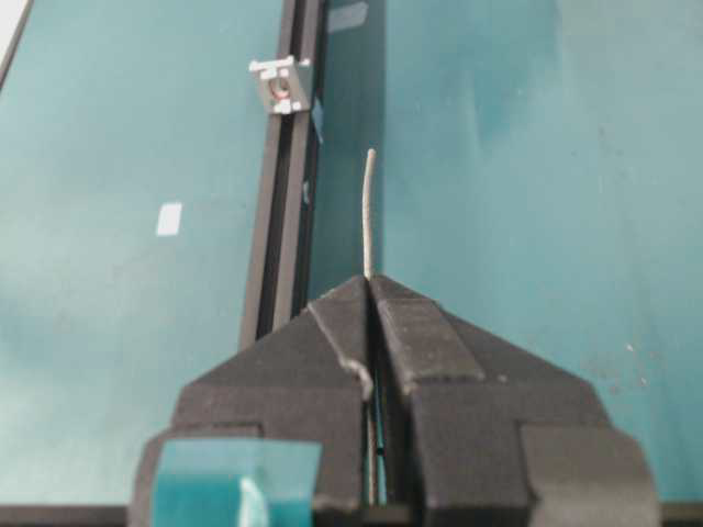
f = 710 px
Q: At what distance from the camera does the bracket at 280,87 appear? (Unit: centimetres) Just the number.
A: 30.7
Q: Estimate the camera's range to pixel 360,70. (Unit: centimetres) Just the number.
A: 37.6
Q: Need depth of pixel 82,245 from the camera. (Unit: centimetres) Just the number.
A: 35.1
